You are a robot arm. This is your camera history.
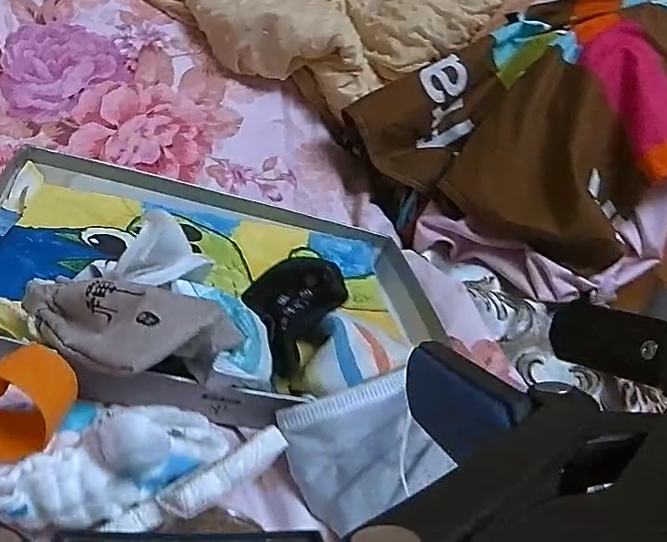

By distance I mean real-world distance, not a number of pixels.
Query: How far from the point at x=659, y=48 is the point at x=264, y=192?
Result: approx. 443 mm
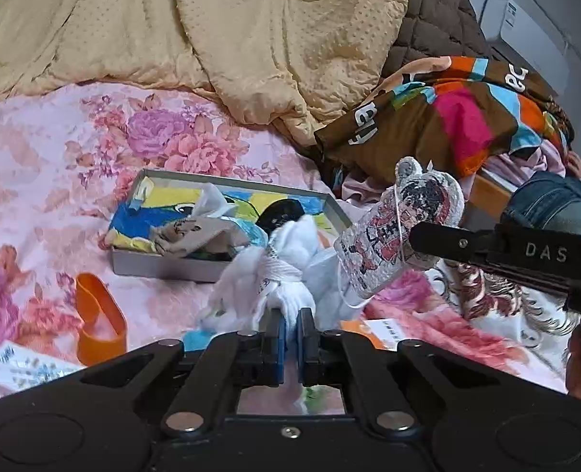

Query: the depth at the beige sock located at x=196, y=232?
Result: approx. 350 mm
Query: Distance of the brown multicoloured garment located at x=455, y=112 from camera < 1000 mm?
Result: yes
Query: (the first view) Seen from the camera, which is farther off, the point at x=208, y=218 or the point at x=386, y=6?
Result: the point at x=386, y=6
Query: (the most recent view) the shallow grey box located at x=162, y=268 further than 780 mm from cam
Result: no
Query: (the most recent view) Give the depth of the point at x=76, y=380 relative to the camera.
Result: approx. 67 mm
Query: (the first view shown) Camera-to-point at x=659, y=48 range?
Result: approx. 628 mm
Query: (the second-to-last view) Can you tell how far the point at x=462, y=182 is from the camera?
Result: approx. 657 mm
